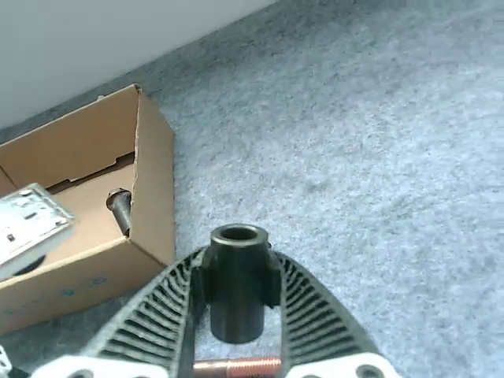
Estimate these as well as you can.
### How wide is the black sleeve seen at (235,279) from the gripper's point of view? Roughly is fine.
2 centimeters

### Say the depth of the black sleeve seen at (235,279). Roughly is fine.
Looks like 10 centimeters.

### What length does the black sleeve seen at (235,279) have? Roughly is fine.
Looks like 4 centimeters.

